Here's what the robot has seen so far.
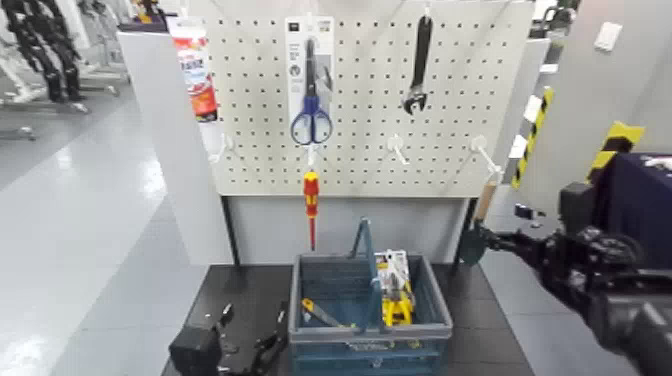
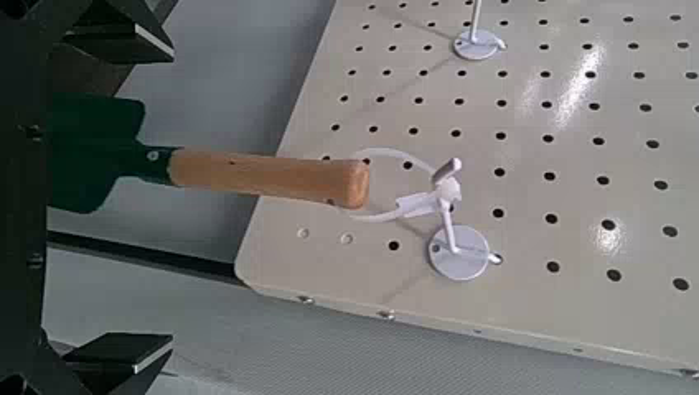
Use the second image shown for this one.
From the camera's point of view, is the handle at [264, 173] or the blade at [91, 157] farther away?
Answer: the blade
